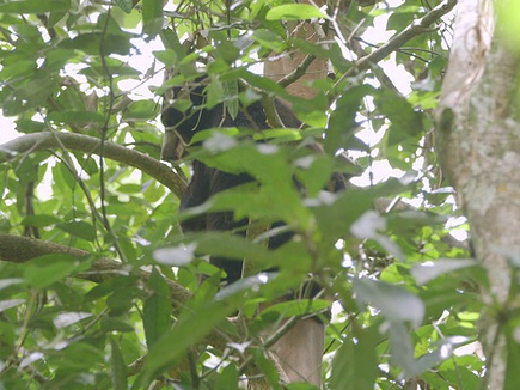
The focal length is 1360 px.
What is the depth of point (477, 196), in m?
2.230
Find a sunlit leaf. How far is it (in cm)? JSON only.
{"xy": [354, 375], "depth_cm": 219.0}
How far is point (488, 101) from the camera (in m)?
2.316
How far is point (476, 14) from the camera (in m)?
2.448
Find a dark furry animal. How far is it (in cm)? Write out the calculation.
Pixel: (214, 176)
Edge pixels: (202, 78), (238, 279)
Size in the image = √((238 − 202)² + (279 − 78)²) = 204 px
Physical size ≈ 59.6 cm
Distance from the camera = focal length × physical size ÷ size in the image = 1360 × 59.6 ÷ 204 = 397.3 cm
